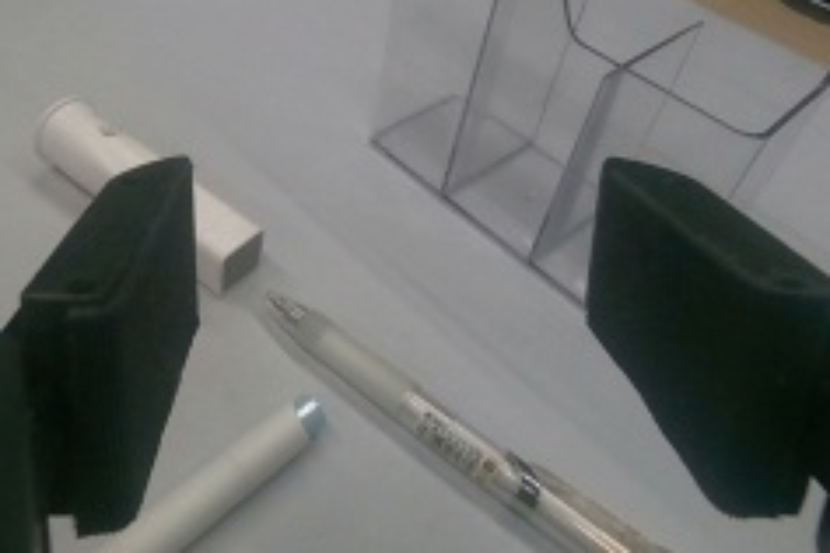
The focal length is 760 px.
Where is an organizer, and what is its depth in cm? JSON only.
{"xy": [516, 1], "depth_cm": 22.3}
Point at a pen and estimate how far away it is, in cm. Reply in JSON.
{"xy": [565, 516], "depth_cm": 19.2}
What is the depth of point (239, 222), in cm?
23.8
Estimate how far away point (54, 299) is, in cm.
6.7
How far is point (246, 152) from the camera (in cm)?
29.5
